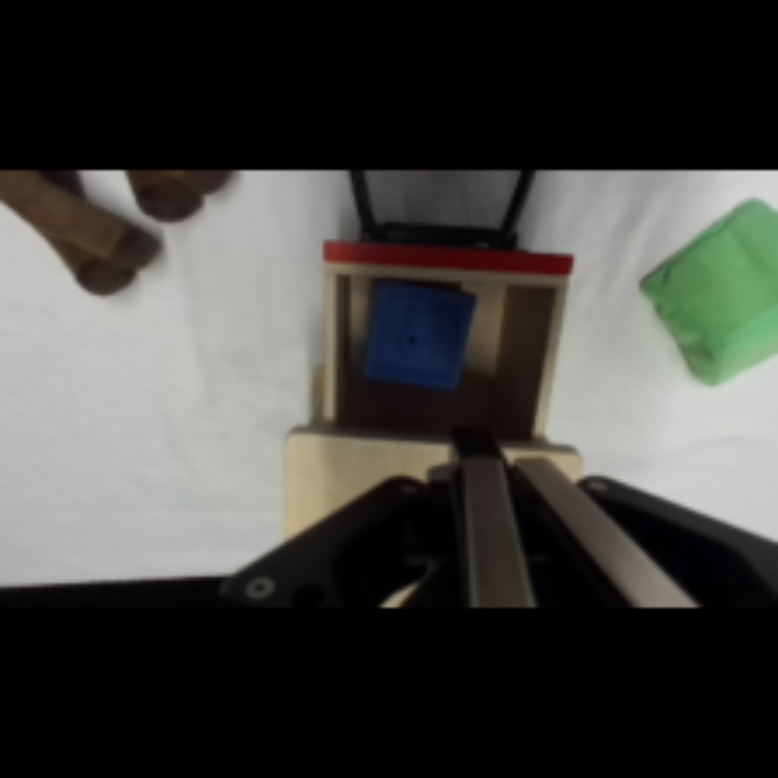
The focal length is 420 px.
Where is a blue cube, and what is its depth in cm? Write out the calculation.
Location: (418, 335)
Edge pixels: (372, 328), (468, 343)
Apparent size = √((468 - 372)² + (343 - 328)²) = 97 px
Actual size ≈ 5.5 cm
Distance from the camera = focal length × actual size / apparent size = 420 × 5.5 / 97 = 23.8 cm
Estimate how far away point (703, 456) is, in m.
0.343
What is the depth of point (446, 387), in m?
0.248
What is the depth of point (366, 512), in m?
0.102
